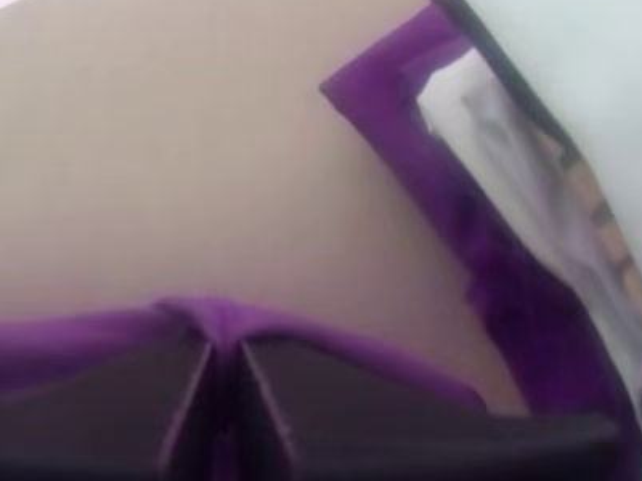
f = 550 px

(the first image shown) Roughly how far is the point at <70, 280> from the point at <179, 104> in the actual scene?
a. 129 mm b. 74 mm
a.
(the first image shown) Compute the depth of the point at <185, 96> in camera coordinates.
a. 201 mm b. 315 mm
b.
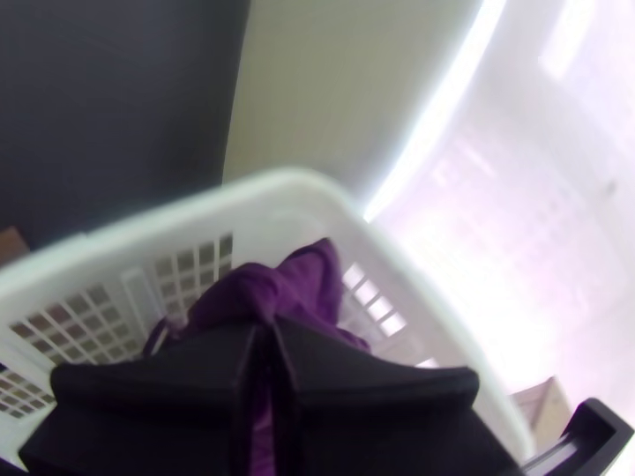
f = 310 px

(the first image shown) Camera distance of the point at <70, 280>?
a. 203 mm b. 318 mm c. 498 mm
b.
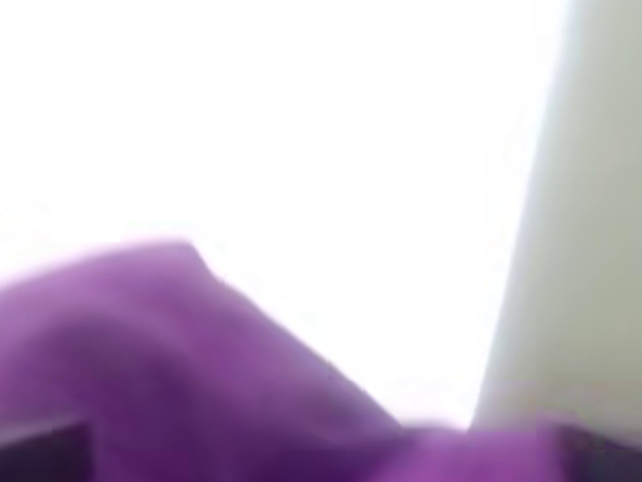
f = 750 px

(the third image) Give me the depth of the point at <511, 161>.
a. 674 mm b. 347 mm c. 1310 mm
a.
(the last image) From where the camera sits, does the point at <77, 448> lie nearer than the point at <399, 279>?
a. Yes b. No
a.
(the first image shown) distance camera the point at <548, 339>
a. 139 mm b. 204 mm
b.
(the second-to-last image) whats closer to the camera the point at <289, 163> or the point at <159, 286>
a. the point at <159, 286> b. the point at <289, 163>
a.
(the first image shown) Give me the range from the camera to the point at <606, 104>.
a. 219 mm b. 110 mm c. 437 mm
b.
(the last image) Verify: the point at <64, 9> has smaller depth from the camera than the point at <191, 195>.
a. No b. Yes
b.
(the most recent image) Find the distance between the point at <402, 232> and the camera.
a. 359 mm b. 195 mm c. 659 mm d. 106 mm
c.
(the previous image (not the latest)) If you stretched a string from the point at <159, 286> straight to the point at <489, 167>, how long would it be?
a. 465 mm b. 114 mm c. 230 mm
a.
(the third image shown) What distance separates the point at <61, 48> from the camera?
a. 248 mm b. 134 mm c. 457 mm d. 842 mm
c.
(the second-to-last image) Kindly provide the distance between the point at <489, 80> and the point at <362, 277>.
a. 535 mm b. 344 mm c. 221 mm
b.
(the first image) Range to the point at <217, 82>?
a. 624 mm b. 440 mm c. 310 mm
c.
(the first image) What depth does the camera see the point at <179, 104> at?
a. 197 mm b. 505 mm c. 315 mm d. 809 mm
c.
